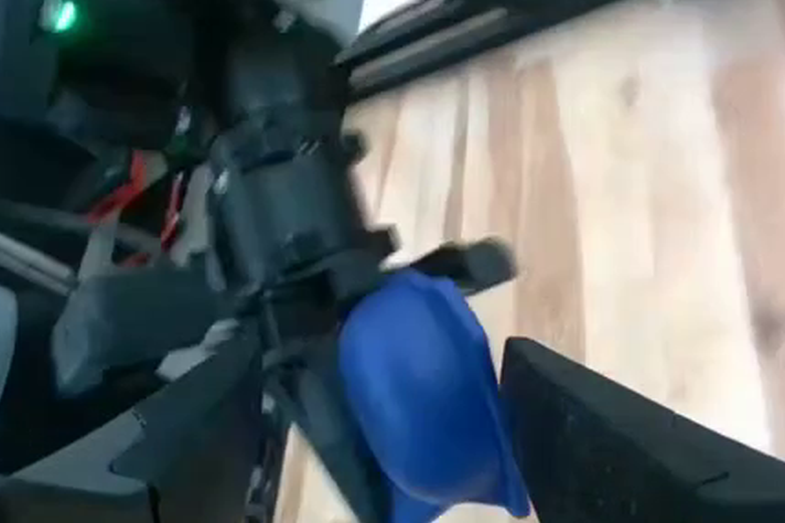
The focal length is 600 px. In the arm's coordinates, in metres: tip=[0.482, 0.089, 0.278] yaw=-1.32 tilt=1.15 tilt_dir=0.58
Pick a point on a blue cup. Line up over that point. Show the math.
Blue cup: pixel (423, 395)
Going straight down, the gripper lands at: (400, 373)
Error right in the picture ≈ 0.003 m
Error up in the picture ≈ -0.005 m
Picture right, in the arm's axes = (cos(yaw), sin(yaw)) = (cos(-1.32), sin(-1.32)) = (0.248, -0.969)
Picture up, in the arm's axes = (-sin(yaw), cos(yaw)) = (0.969, 0.248)
Move = error right · picture right + error up · picture up = 0.003 · (0.248, -0.969) + (-0.005) · (0.969, 0.248) = (-0.004, -0.004) m
Target = tip + move = (0.482, 0.089) + (-0.004, -0.004) = (0.478, 0.085) m
Length of the move = √((-0.004)² + (-0.004)²) = 0.006 m
Lined up before moving (within 0.02 m)? 0.006 < 0.02, so yes
